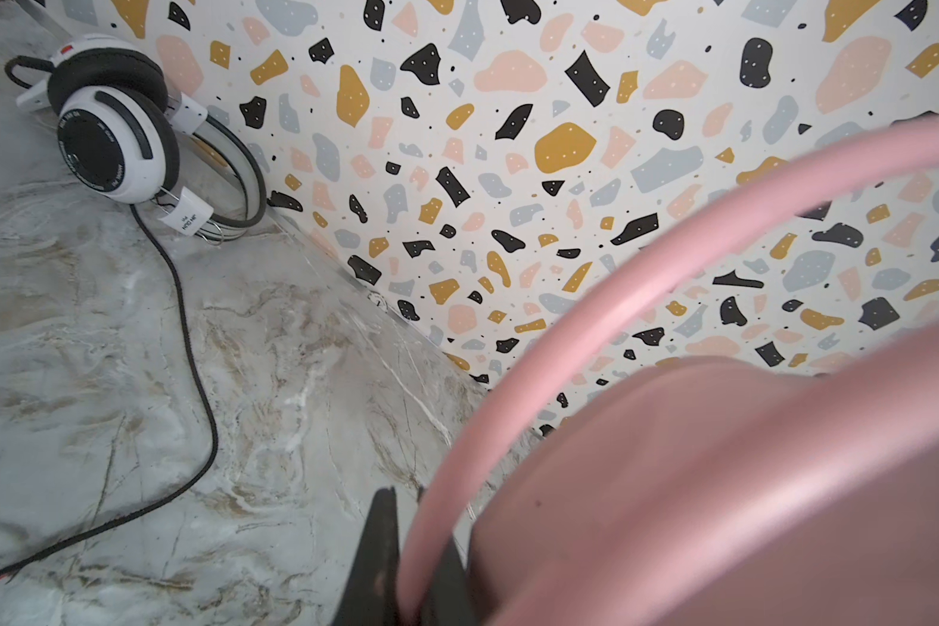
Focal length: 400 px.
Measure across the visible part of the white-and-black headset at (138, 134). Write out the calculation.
Actual span ≈ 12.6 cm
Opposite edges: (91, 188), (172, 98)
Span in pixels = √((172 − 91)² + (188 − 98)²) = 121 px
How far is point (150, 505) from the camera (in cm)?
31.9
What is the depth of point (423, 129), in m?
0.481
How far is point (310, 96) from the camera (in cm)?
47.7
